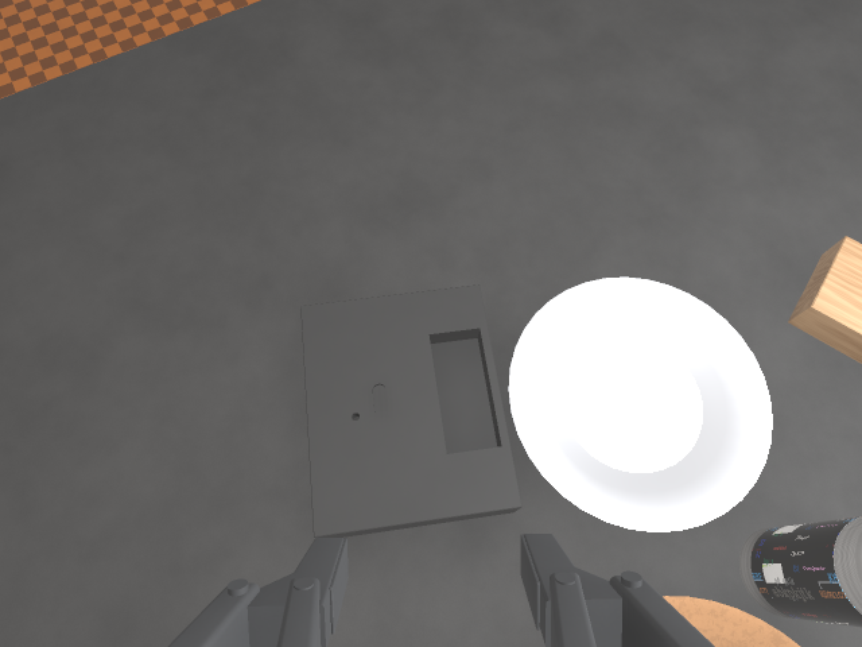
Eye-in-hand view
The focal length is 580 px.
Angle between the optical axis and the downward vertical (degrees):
23 deg
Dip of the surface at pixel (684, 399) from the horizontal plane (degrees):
0 deg
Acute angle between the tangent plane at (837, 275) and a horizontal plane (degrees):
2 deg
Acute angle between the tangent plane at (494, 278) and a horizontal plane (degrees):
0 deg
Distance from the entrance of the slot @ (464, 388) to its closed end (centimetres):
2 centimetres
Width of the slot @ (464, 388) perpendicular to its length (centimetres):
4 centimetres
